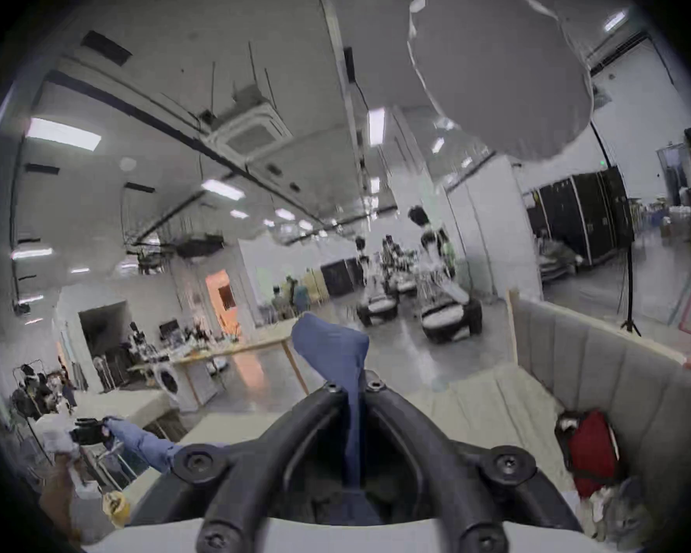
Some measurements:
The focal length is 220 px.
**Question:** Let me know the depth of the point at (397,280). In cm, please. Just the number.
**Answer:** 502.4

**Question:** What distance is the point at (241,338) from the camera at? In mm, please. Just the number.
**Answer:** 2238

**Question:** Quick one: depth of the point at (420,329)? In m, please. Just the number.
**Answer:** 2.910

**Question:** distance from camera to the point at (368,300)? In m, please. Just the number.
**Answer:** 3.908

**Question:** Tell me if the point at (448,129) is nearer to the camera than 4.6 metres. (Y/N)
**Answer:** N

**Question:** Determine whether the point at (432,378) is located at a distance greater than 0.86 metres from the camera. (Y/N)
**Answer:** Y

